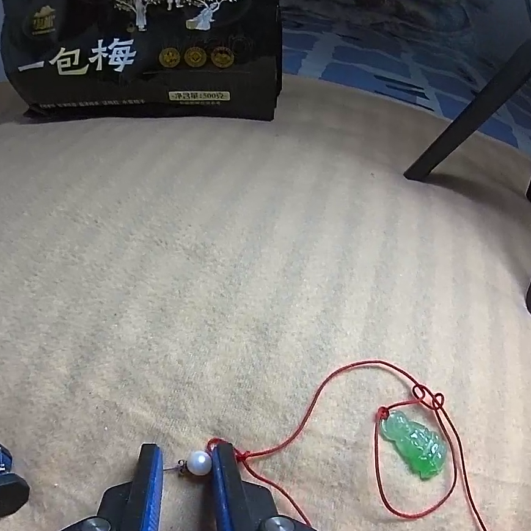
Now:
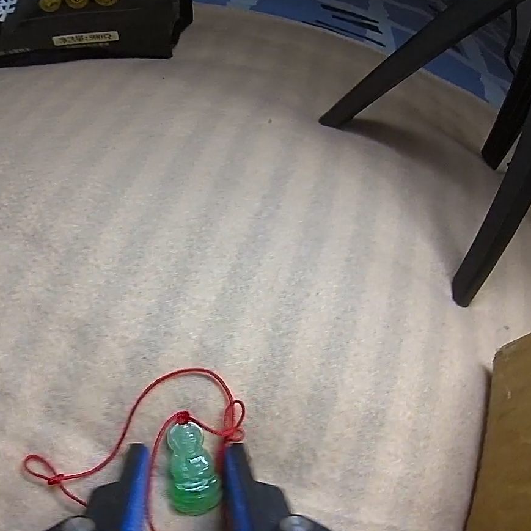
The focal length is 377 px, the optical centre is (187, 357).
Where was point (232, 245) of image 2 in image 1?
[371, 268]
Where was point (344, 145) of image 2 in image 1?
[430, 194]
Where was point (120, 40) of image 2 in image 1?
[231, 100]
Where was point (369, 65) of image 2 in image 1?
[437, 129]
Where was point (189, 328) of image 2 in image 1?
[353, 329]
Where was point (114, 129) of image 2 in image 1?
[248, 174]
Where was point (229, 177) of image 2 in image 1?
[355, 216]
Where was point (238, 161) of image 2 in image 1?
[358, 204]
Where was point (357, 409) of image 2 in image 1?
[484, 391]
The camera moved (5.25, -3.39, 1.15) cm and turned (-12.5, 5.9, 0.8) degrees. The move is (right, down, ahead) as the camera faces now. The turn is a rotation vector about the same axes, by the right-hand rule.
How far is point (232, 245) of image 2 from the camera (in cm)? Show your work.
In image 1: (371, 268)
Lens distortion: too large to triangulate
Estimated depth ≈ 14.3 cm
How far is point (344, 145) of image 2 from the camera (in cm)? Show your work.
In image 1: (430, 194)
Lens distortion: too large to triangulate
Estimated depth ≈ 16.3 cm
